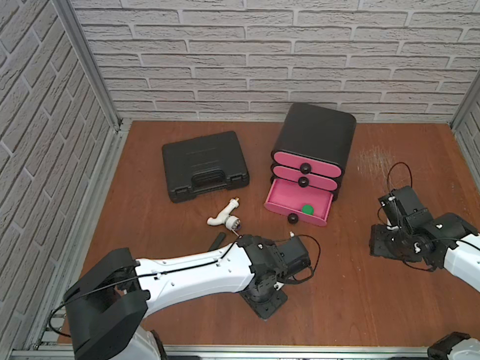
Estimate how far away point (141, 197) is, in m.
1.045
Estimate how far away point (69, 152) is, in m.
0.992
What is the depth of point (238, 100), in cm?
120.4
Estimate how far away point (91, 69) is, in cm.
107.0
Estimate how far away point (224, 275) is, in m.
0.525
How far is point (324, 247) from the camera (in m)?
0.944
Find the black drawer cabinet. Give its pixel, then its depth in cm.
(323, 134), 99.3 cm
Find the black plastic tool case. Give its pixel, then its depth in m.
(209, 163), 1.049 m
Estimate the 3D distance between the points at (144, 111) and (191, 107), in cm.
16.9
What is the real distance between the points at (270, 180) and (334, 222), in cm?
21.7
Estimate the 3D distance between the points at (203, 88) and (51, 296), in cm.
71.8
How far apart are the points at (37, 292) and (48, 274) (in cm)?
5.5
